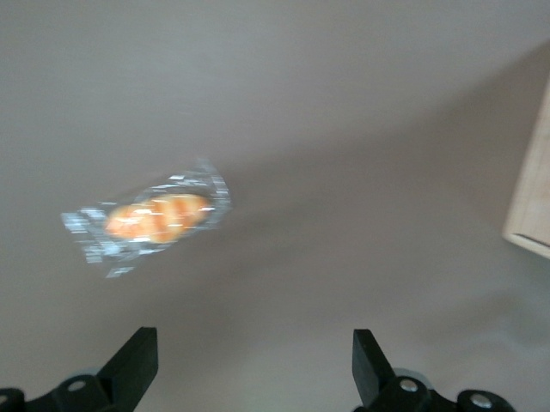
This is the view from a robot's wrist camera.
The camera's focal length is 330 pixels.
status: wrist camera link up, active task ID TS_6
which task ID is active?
TS_6
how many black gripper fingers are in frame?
Two gripper fingers are in frame.
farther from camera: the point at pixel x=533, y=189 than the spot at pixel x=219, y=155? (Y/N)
Y
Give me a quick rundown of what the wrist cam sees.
A clear plastic-wrapped item that looks like a bread roll sits on a plain grey-brown surface, slightly blurred. Two black gripper fingers show at the bottom edge, and part of a pale wooden object is at the right edge.
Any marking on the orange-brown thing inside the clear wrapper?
Yes, it has alternating lighter and darker bands across it.
